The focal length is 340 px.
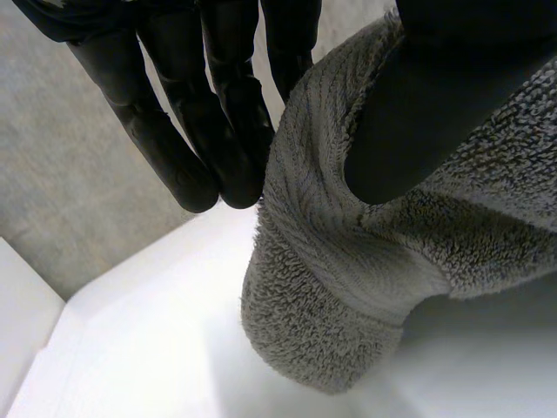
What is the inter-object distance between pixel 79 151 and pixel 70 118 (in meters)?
0.055

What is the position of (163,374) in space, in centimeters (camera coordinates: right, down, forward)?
(-10.9, 15.2, 31.7)

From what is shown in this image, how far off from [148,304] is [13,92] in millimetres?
400

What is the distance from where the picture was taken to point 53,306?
574 mm

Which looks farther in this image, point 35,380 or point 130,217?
point 130,217

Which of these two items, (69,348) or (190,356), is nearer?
(190,356)

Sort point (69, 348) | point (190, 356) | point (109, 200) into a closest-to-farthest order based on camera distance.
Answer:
point (190, 356) < point (69, 348) < point (109, 200)

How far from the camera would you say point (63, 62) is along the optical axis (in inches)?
21.21

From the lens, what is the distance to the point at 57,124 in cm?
55.9

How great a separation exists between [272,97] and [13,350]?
0.573m

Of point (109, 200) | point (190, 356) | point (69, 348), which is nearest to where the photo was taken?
point (190, 356)

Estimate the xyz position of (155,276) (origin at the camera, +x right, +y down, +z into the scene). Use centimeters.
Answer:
(-18.8, 9.8, 51.6)

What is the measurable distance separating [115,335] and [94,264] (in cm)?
26.5

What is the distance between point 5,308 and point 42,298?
8.8 cm

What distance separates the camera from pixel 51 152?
1.860ft

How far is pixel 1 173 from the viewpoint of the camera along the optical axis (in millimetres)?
551

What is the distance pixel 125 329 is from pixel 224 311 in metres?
0.152

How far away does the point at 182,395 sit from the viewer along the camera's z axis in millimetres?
283

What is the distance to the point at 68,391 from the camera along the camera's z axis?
35.7 cm

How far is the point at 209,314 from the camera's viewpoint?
36.6cm

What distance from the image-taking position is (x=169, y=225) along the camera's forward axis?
662mm

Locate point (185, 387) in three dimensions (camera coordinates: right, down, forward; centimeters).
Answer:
(-7.9, 15.0, 28.8)
